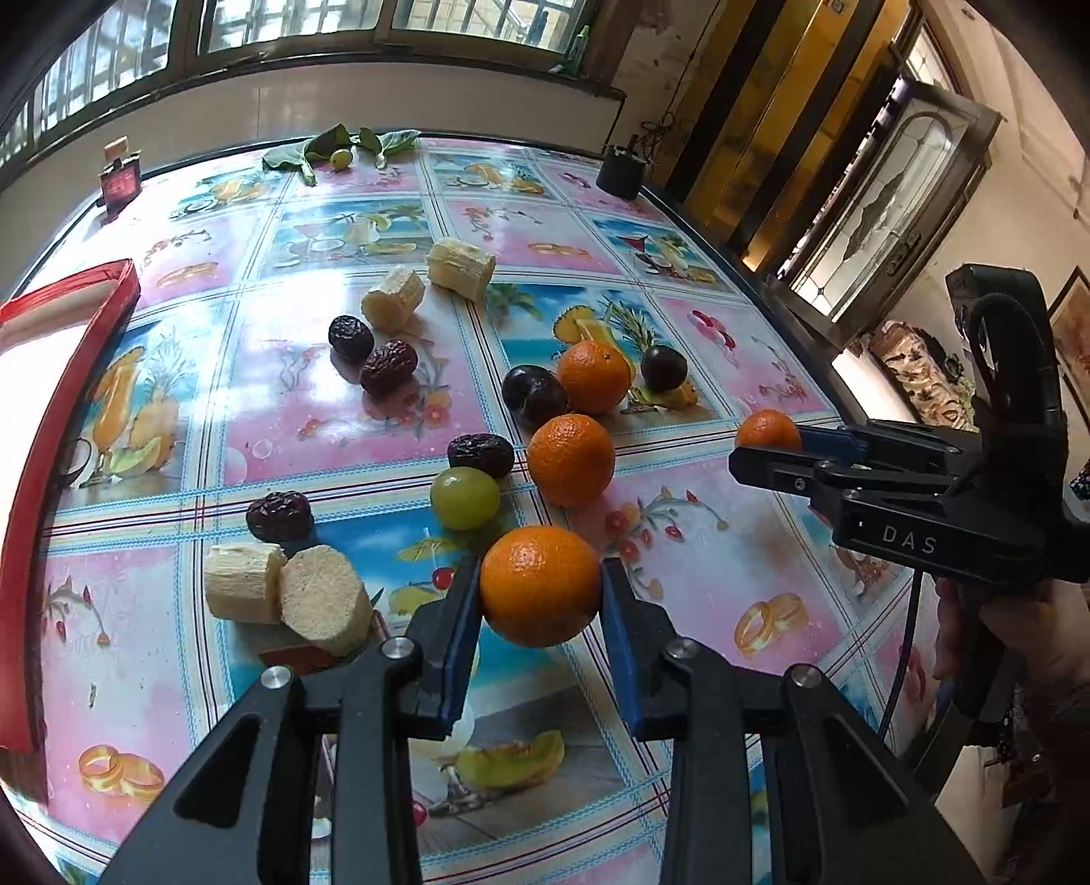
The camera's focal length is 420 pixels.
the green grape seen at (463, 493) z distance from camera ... 15 centimeters.
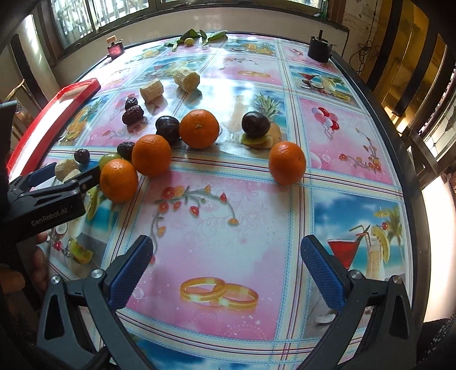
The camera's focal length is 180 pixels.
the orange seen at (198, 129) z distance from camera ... 15 centimeters.
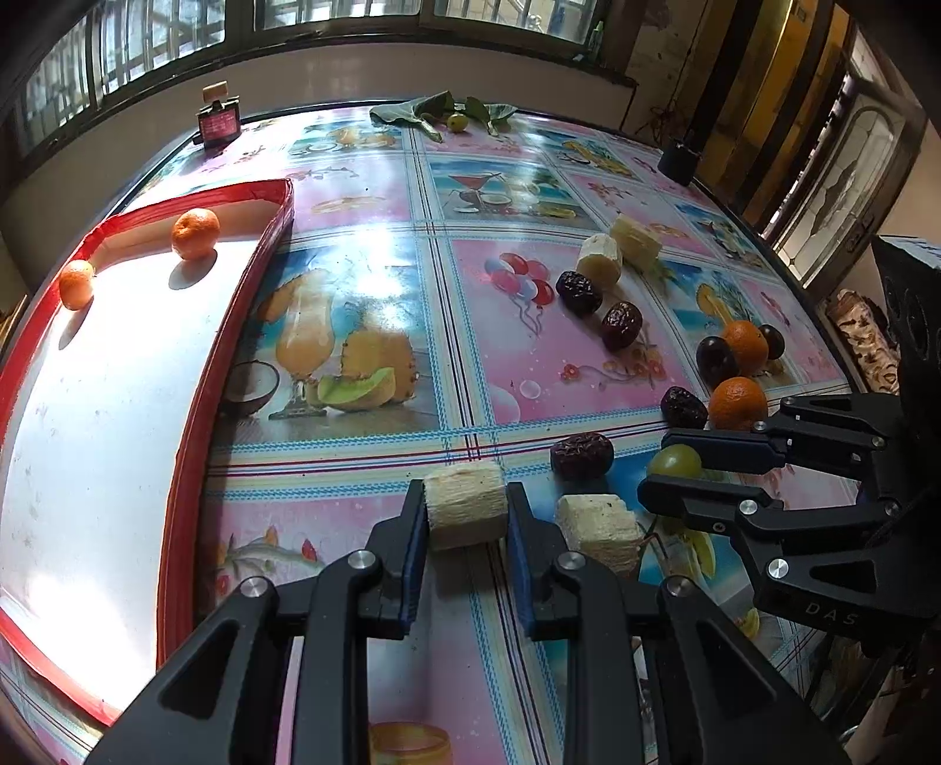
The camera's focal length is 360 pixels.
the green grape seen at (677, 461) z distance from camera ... 13 centimeters.
